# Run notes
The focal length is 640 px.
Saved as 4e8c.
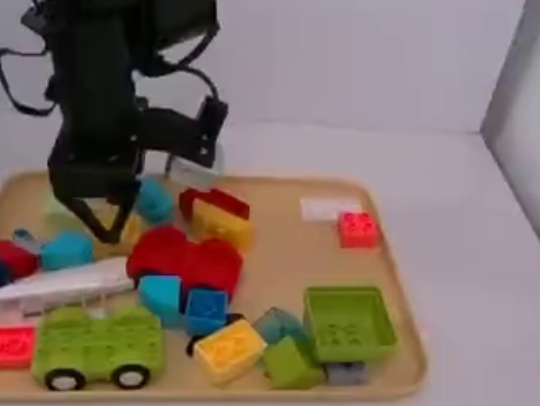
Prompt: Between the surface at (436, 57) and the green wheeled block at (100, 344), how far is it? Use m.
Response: roughly 0.514 meters

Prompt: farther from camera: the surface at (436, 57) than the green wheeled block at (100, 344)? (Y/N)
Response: Y

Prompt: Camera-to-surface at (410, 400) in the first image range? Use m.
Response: roughly 0.507 meters

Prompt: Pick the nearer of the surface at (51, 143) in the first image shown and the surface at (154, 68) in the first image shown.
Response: the surface at (154, 68) in the first image shown

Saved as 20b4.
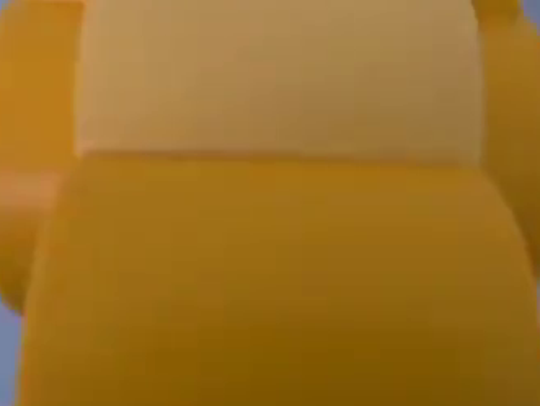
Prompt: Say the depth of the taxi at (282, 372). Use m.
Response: roughly 0.056 meters

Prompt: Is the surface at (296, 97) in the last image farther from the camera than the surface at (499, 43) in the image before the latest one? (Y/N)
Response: N

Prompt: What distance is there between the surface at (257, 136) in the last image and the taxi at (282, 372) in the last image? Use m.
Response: roughly 0.023 meters

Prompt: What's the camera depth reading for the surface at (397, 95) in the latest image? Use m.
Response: roughly 0.067 meters

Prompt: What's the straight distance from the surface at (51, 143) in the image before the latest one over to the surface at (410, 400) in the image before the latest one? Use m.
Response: roughly 0.469 meters

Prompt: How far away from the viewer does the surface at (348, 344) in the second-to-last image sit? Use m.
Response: roughly 0.513 meters

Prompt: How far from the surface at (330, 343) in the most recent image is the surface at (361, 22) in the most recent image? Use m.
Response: roughly 0.034 meters

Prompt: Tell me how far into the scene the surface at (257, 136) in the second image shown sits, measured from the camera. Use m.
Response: roughly 0.065 meters

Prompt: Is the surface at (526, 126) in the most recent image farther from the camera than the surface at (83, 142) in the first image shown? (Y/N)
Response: N

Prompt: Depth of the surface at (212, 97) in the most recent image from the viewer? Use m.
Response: roughly 0.064 meters

